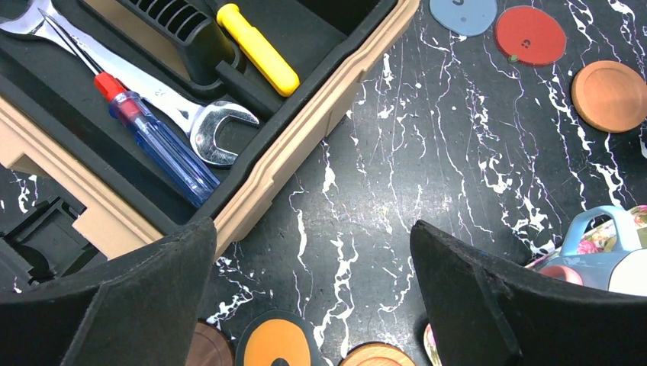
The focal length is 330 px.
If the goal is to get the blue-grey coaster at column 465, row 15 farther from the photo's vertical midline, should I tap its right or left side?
left
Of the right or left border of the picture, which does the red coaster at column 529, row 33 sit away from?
left
